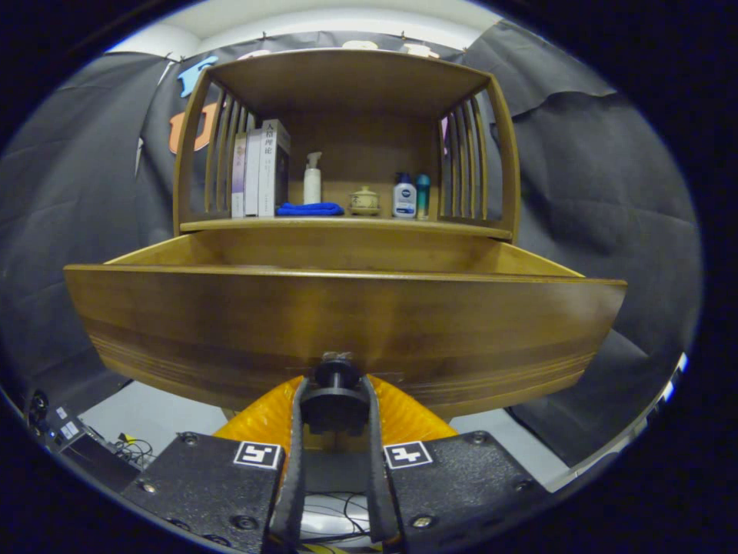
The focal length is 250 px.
Could you check which is nearer to the camera, the surface at <410, 206> or the surface at <402, 307>?
A: the surface at <410, 206> B: the surface at <402, 307>
B
What's the straight distance from the surface at <500, 361> over to the surface at <221, 119>?
A: 325.8 centimeters B: 193.5 centimeters C: 115.0 centimeters D: 68.3 centimeters
D
From where this photo was taken, how far away is the surface at <343, 224>?
A: 33.0 centimeters B: 15.6 centimeters C: 7.4 centimeters
A
What depth would a depth sensor at the camera report for the surface at <221, 119>?
A: 187.4 centimeters B: 37.0 centimeters C: 109.1 centimeters D: 63.5 centimeters
B
How far would I have to move to get from the surface at <343, 224> to the surface at <402, 307> in a straight line?
A: 32.2 centimeters B: 22.0 centimeters C: 15.0 centimeters
B
What's the distance to the surface at <474, 396> from the camera position?
A: 17.4 centimeters B: 27.7 centimeters
A
depth from camera for the surface at <500, 361>
A: 16.7 centimeters B: 10.1 centimeters
A
distance from camera to the surface at <313, 273>?
A: 13.2 centimeters B: 2.9 centimeters C: 6.1 centimeters
A
